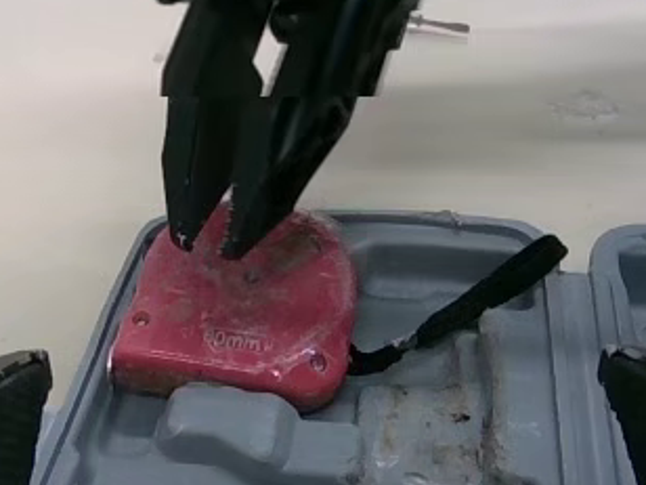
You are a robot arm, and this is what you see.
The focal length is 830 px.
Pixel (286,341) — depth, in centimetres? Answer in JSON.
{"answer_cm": 21.3}
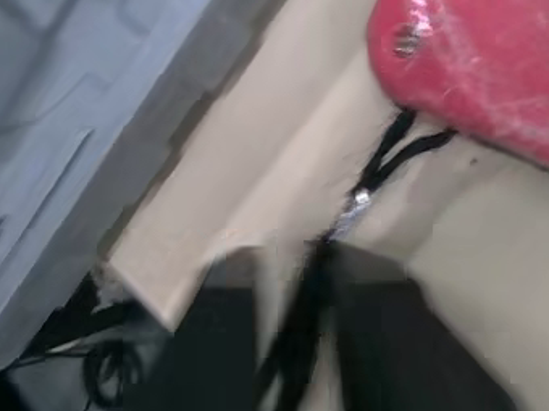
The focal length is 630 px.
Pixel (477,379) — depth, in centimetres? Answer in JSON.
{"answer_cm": 7.5}
